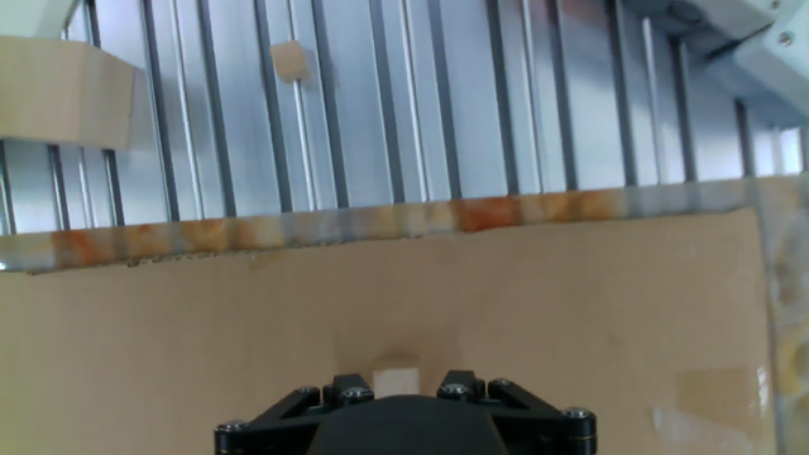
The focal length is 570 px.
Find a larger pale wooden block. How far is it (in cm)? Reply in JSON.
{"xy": [66, 82], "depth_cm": 34.1}
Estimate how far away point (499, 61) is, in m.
0.398
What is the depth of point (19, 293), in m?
0.397
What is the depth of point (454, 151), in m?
0.398
